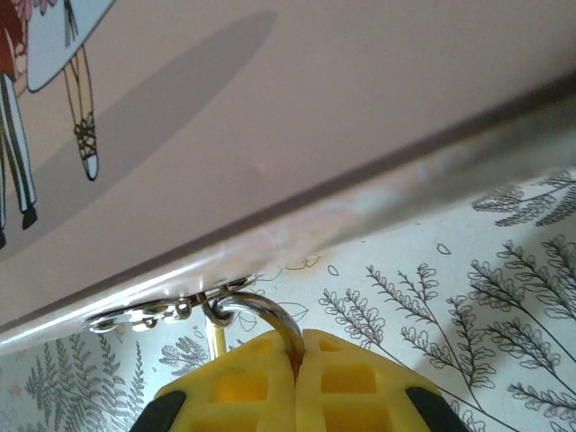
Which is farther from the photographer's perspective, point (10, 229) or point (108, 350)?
point (108, 350)

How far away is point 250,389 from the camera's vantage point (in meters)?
0.072

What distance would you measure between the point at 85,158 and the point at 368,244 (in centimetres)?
8.8

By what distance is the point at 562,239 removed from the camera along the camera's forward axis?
0.298ft

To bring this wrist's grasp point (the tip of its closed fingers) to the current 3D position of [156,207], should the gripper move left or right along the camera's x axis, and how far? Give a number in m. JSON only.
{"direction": "left", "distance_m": 0.019}

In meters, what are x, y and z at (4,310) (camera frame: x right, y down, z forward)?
(-0.059, 0.019, 0.072)

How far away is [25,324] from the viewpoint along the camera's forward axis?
6.7 centimetres

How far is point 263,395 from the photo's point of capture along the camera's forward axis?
2.75 inches

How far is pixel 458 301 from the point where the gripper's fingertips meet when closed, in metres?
0.051

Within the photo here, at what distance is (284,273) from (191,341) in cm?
6.4

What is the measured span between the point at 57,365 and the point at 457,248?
0.846ft

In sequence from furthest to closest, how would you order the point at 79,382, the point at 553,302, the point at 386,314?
the point at 79,382
the point at 386,314
the point at 553,302

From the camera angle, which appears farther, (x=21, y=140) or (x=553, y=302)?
(x=553, y=302)

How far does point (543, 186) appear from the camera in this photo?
0.305ft

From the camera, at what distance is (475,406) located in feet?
0.331

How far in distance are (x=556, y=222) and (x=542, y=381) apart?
0.139 feet

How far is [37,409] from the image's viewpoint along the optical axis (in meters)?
0.245

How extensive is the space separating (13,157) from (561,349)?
0.136 m

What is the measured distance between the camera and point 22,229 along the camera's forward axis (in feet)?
0.220

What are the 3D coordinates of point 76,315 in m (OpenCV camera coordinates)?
(-0.037, 0.017, 0.061)

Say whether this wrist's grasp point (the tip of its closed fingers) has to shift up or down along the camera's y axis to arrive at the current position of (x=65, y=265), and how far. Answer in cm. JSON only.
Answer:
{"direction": "up", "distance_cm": 2.7}

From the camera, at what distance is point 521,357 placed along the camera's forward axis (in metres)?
0.095

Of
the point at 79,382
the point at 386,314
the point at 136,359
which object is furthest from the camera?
the point at 79,382

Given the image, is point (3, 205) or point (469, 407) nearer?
point (3, 205)

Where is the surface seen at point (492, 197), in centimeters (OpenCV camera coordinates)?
(5.7, -0.5, 9.9)

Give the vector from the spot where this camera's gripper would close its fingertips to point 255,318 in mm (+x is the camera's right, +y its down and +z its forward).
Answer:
(-16, 6, 51)

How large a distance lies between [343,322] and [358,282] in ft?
0.052
